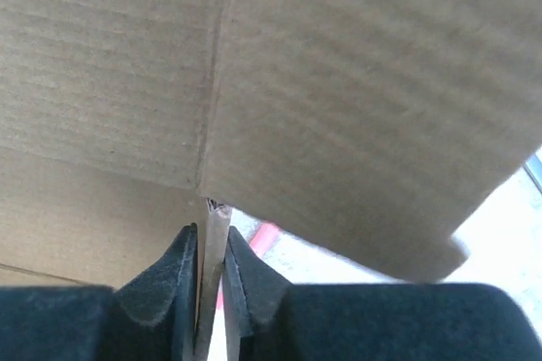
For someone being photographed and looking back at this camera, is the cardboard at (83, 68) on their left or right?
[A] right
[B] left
A
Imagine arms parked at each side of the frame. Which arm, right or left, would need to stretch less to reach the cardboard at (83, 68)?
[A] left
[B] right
A
